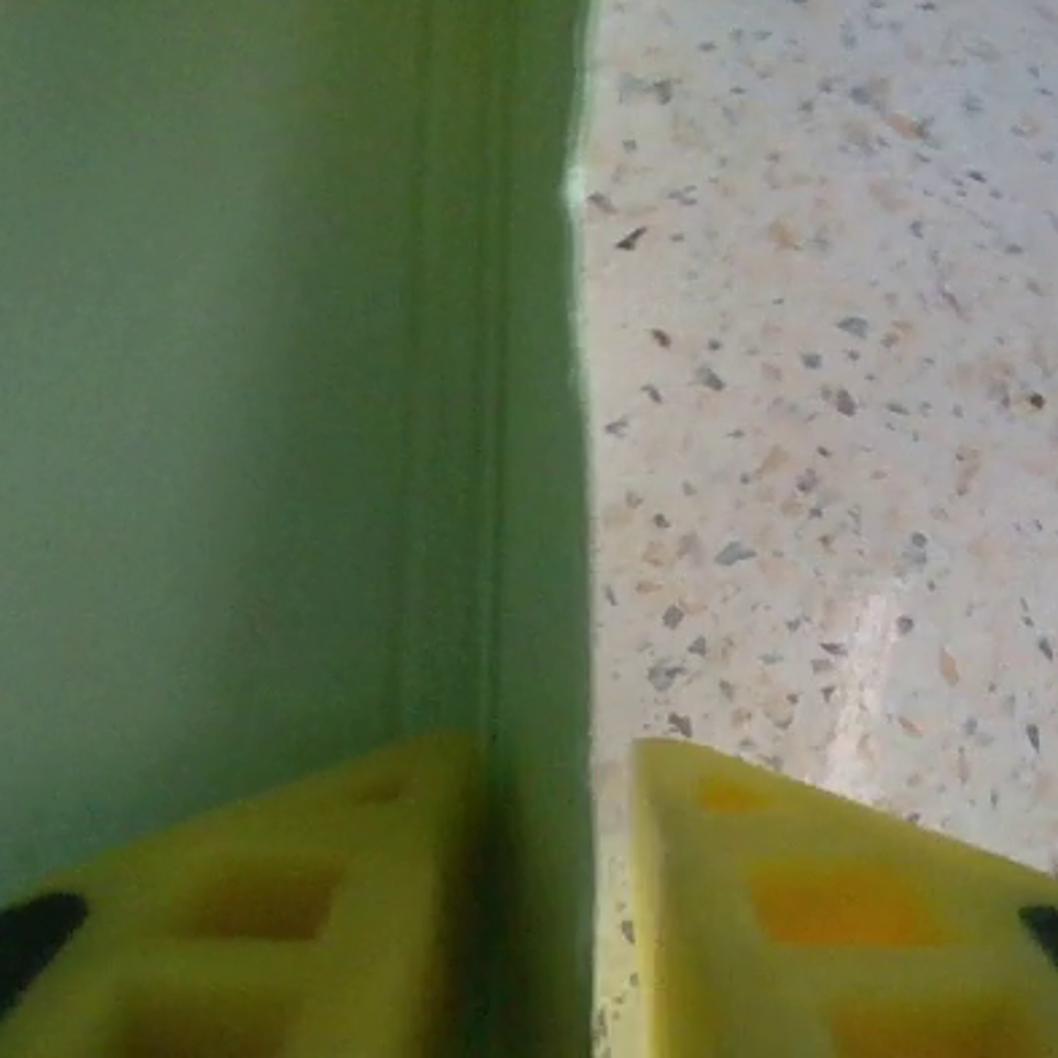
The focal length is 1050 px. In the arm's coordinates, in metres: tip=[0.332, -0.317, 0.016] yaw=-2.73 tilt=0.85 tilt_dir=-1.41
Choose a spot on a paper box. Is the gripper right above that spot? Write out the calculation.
Paper box: at (79, 305)
Going straight down, the gripper lands at: (549, 795)
Gap right in the image: about -0.046 m
Gap up in the image: about 0.044 m
Image right, in the arm's axes = (cos(yaw), sin(yaw)) = (cos(-2.73), sin(-2.73)) = (-0.916, -0.400)
Image up, in the arm's axes = (-sin(yaw), cos(yaw)) = (0.400, -0.916)
Move = gap right * image right + gap up * image up = -0.046 * (-0.916, -0.400) + 0.044 * (0.400, -0.916) = (0.060, -0.022) m
New position = tip + move = (0.332, -0.317) + (0.060, -0.022) = (0.392, -0.339) m
Distance to move = sqrt(0.060^2 + (-0.022)^2) = 0.064 m
Lined up (within 0.02 m)? 0.064 >= 0.02, so no
